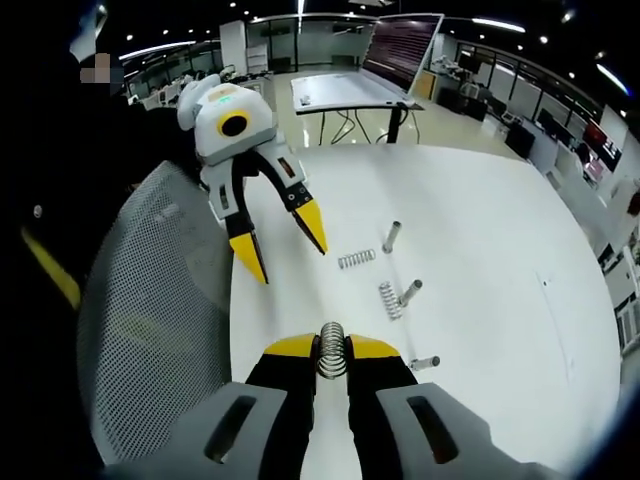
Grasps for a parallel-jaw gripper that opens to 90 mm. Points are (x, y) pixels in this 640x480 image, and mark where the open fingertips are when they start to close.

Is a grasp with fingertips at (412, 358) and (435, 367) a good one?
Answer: Yes

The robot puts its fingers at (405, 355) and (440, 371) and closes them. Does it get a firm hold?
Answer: Yes

